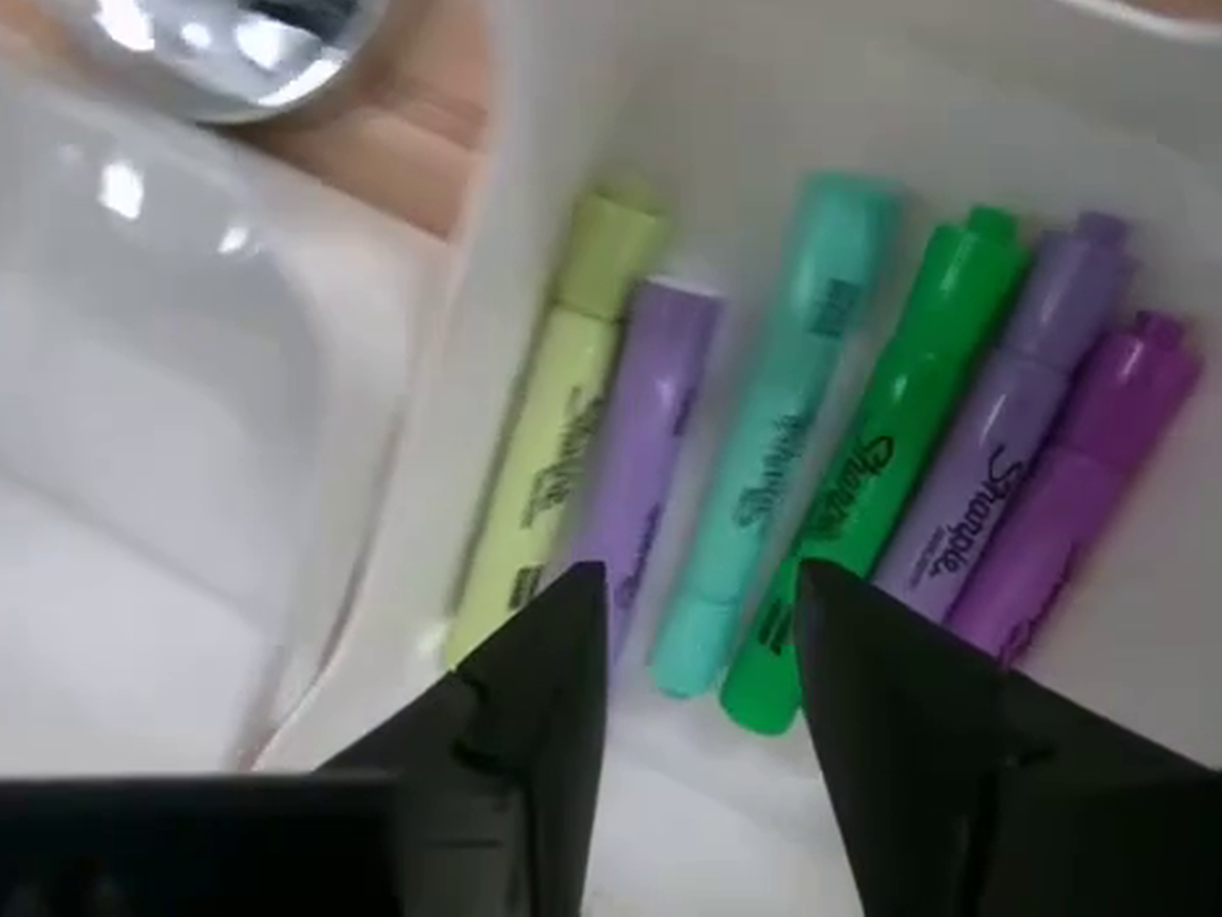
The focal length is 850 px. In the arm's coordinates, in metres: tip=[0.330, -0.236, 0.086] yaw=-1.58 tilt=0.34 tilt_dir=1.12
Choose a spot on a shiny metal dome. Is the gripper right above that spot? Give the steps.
Shiny metal dome: pixel (238, 30)
Where the gripper would land: (783, 470)
Offset right in the picture ~ -0.122 m
Offset up in the picture ~ 0.091 m
Picture right, in the arm's axes = (cos(yaw), sin(yaw)) = (cos(-1.58), sin(-1.58)) = (-0.009, -1.000)
Picture up, in the arm's axes = (-sin(yaw), cos(yaw)) = (1.000, -0.009)
Move = offset right * picture right + offset up * picture up = -0.122 * (-0.009, -1.000) + 0.091 * (1.000, -0.009) = (0.092, 0.121) m
New position = tip + move = (0.330, -0.236) + (0.092, 0.121) = (0.422, -0.115) m
Distance to move = sqrt(0.092**2 + 0.121**2) = 0.152 m
Lined up (within 0.02 m)? 0.152 >= 0.02, so no
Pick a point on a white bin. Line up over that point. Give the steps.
White bin: pixel (66, 424)
Where the gripper would land: (783, 470)
Offset right in the picture ~ -0.205 m
Offset up in the picture ~ -0.004 m
Picture right, in the arm's axes = (cos(yaw), sin(yaw)) = (cos(-1.58), sin(-1.58)) = (-0.009, -1.000)
Picture up, in the arm's axes = (-sin(yaw), cos(yaw)) = (1.000, -0.009)
Move = offset right * picture right + offset up * picture up = -0.205 * (-0.009, -1.000) + (-0.004) * (1.000, -0.009) = (-0.002, 0.205) m
New position = tip + move = (0.330, -0.236) + (-0.002, 0.205) = (0.328, -0.031) m
Distance to move = sqrt((-0.002)**2 + 0.205**2) = 0.205 m
Lined up before the move (within 0.02 m)? 0.205 >= 0.02, so no
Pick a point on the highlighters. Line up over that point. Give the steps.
Highlighters: pixel (878, 442)
Where the gripper would land: (783, 470)
Offset right in the picture ~ 0.018 m
Offset up in the picture ~ 0.007 m
Picture right, in the arm's axes = (cos(yaw), sin(yaw)) = (cos(-1.58), sin(-1.58)) = (-0.009, -1.000)
Picture up, in the arm's axes = (-sin(yaw), cos(yaw)) = (1.000, -0.009)
Move = offset right * picture right + offset up * picture up = 0.018 * (-0.009, -1.000) + 0.007 * (1.000, -0.009) = (0.007, -0.018) m
New position = tip + move = (0.330, -0.236) + (0.007, -0.018) = (0.337, -0.254) m
Distance to move = sqrt(0.007**2 + (-0.018)**2) = 0.019 m
Lined up before the move (within 0.02 m)? 0.019 < 0.02, so yes
